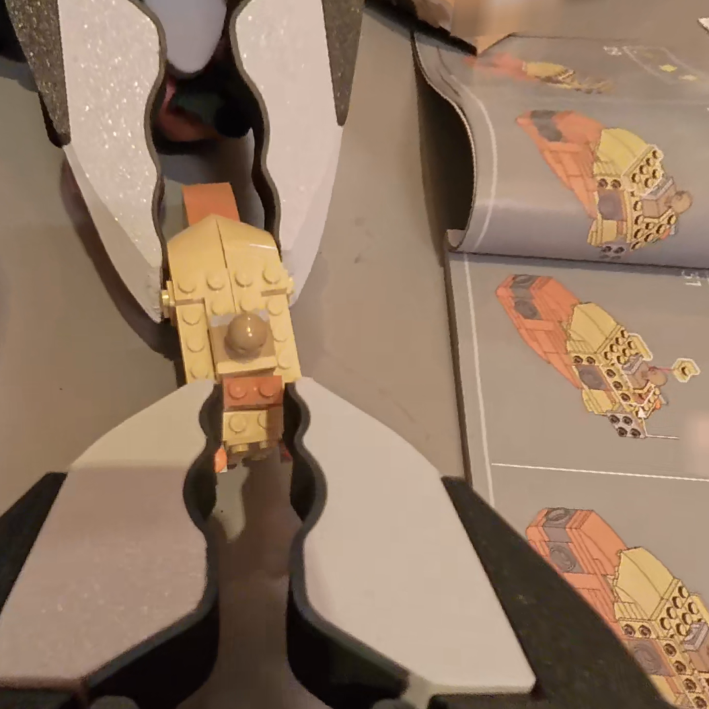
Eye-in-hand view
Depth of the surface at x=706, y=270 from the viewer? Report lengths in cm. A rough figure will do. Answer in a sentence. The distance between the lens and the surface at x=706, y=270 is 26 centimetres.
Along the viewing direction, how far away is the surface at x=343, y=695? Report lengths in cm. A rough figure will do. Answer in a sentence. The range from the camera to the surface at x=343, y=695 is 7 centimetres.
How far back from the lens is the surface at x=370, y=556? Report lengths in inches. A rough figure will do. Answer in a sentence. The surface at x=370, y=556 has a depth from the camera of 3 inches.
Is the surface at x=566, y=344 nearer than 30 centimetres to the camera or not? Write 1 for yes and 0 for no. 1
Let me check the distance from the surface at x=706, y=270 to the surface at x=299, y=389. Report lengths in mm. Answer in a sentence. The estimated distance from the surface at x=299, y=389 to the surface at x=706, y=270 is 208 millimetres.
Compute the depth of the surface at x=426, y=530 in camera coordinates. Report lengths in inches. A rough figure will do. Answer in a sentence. The distance from the camera to the surface at x=426, y=530 is 3 inches.
